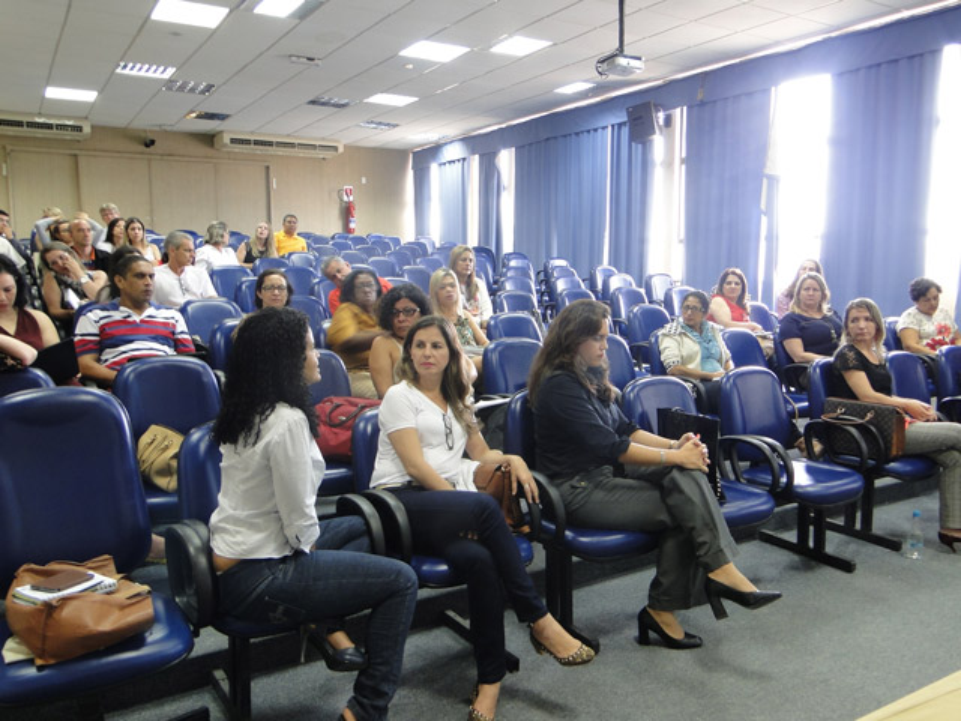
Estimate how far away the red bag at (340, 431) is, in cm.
287.1
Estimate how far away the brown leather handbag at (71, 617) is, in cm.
158.6
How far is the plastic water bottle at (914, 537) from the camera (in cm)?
334.2
